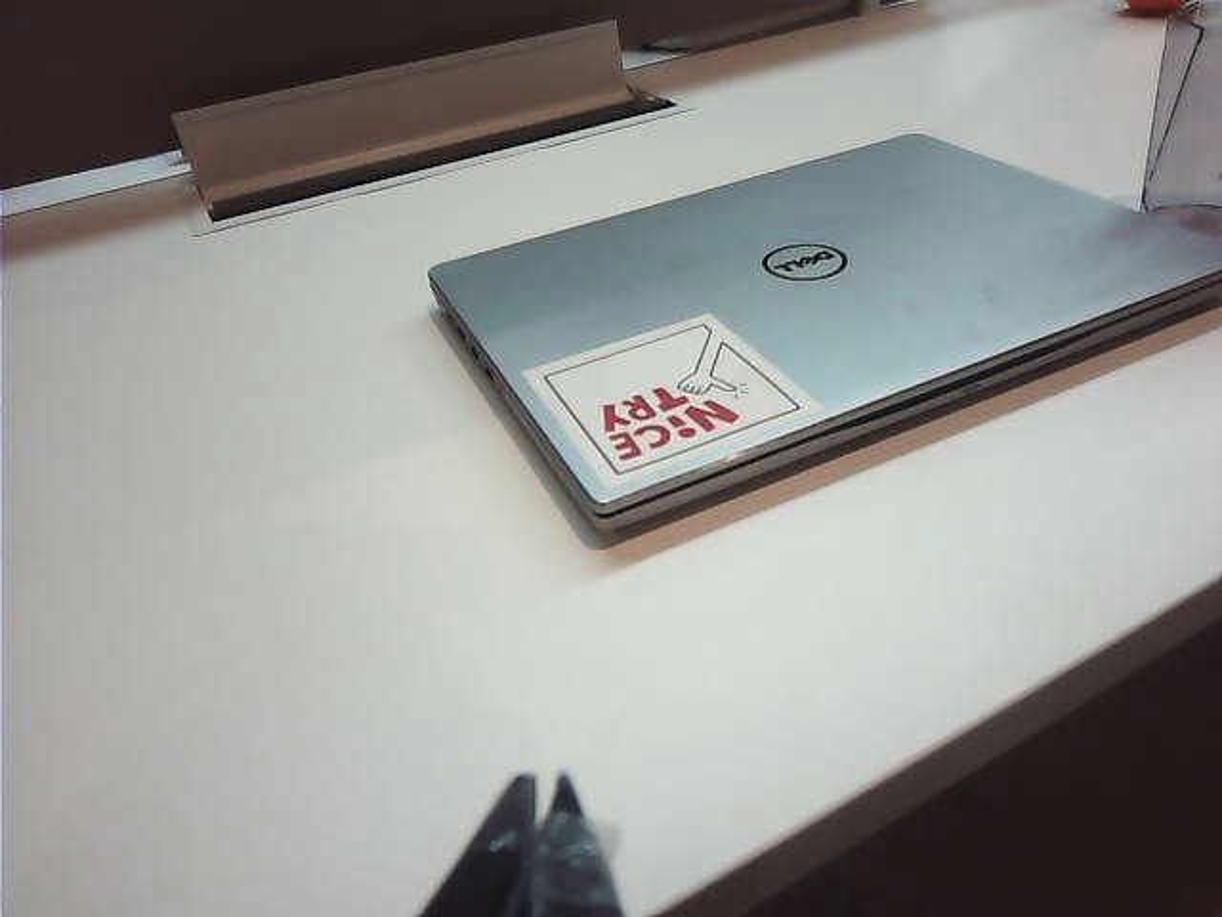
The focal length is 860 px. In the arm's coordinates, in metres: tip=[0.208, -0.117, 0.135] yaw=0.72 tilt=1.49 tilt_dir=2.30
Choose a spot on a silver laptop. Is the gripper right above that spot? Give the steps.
Silver laptop: pixel (694, 344)
Spot straight below the gripper: below the image
Offset right in the image ≈ 0.025 m
Offset up in the image ≈ 0.279 m
Image right, in the arm's axes = (cos(yaw), sin(yaw)) = (cos(0.72), sin(0.72)) = (0.752, 0.659)
Image up, in the arm's axes = (-sin(yaw), cos(yaw)) = (-0.659, 0.752)
Move = offset right · image right + offset up · image up = 0.025 · (0.752, 0.659) + 0.279 · (-0.659, 0.752) = (-0.165, 0.226) m
Goal = tip + move = (0.208, -0.117) + (-0.165, 0.226) = (0.043, 0.109) m
Distance to move = √((-0.165)² + 0.226²) = 0.280 m
Lined up (within 0.02 m)? 0.280 ≥ 0.02, so no
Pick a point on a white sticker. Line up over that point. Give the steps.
White sticker: pixel (642, 402)
Spot straight below the gripper: below the image
Offset right in the image ≈ 0.002 m
Offset up in the image ≈ 0.238 m
Image right, in the arm's axes = (cos(yaw), sin(yaw)) = (cos(0.72), sin(0.72)) = (0.752, 0.659)
Image up, in the arm's axes = (-sin(yaw), cos(yaw)) = (-0.659, 0.752)
Move = offset right · image right + offset up · image up = 0.002 · (0.752, 0.659) + 0.238 · (-0.659, 0.752) = (-0.155, 0.180) m
Goal = tip + move = (0.208, -0.117) + (-0.155, 0.180) = (0.053, 0.063) m
Distance to move = √((-0.155)² + 0.180²) = 0.238 m
Lined up before the move (within 0.02 m)? 0.238 ≥ 0.02, so no
